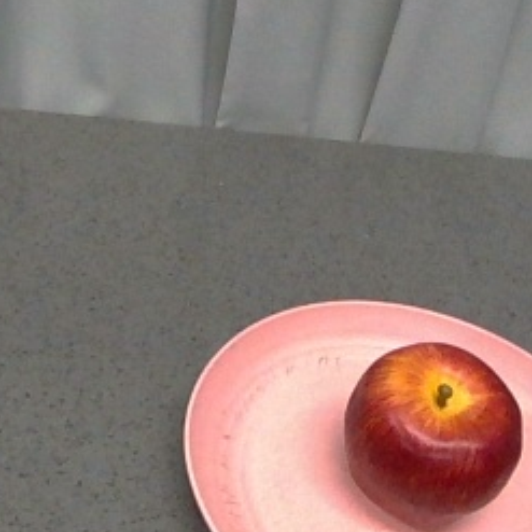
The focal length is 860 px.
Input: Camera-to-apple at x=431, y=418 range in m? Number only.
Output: 0.386
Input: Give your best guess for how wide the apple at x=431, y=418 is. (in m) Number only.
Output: 0.075
